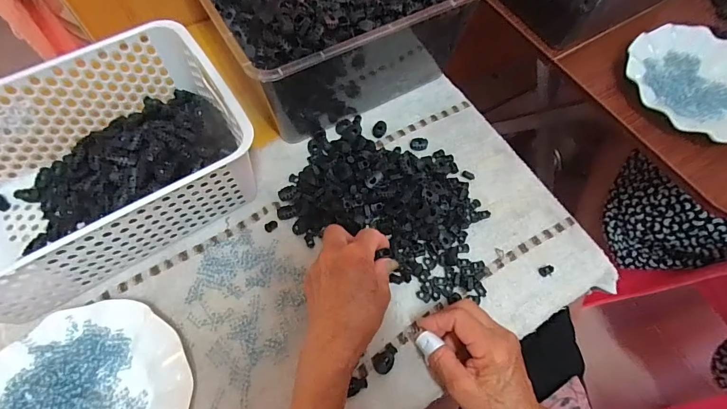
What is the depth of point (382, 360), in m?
0.373
